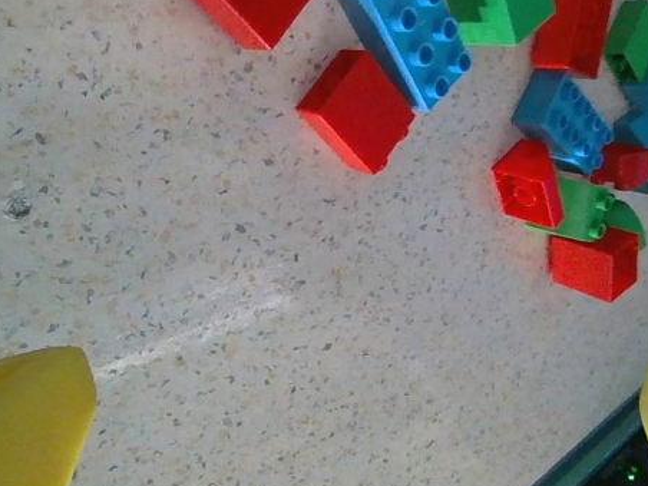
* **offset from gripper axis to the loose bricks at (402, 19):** 1.2 cm right, 3.0 cm up.
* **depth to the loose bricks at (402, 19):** 20.7 cm.
